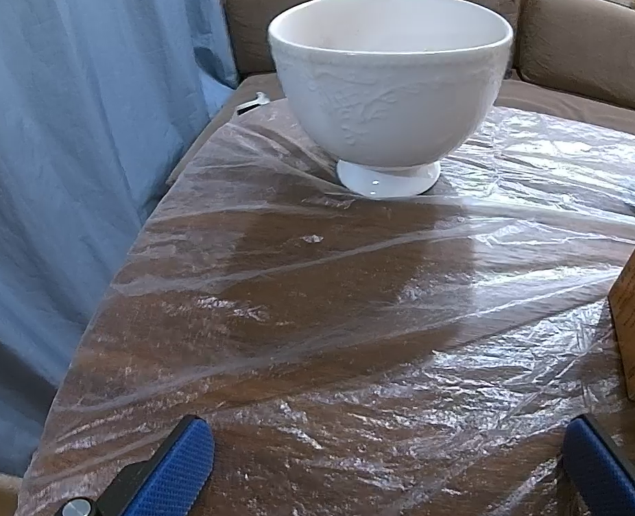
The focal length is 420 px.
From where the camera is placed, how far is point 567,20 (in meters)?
1.044

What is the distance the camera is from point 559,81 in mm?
1179

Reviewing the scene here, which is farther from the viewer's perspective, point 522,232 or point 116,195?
point 116,195

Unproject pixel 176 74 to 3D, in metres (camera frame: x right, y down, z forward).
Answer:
(-0.449, -0.568, 1.171)

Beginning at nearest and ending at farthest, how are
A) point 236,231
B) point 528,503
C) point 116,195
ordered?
point 528,503 → point 236,231 → point 116,195

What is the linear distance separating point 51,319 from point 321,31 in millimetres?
847

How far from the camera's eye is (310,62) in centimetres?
12.1

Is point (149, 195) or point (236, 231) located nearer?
point (236, 231)

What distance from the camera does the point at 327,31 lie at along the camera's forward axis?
16.9cm

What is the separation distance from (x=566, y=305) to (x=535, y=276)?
0.64 inches

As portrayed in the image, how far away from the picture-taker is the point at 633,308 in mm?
110

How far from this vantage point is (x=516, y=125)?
0.212m

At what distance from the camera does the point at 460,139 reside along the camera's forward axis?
0.145 meters

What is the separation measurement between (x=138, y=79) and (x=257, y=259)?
1078 millimetres

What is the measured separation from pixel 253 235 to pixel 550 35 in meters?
1.411

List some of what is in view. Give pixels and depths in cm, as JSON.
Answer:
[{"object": "plastic-covered wooden table", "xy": [363, 340], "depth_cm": 13.4}, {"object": "white footed bowl", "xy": [390, 79], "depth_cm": 11.5}]

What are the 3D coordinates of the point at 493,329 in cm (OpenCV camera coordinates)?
(5.8, 2.3, 13.0)

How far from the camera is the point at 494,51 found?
0.114 m
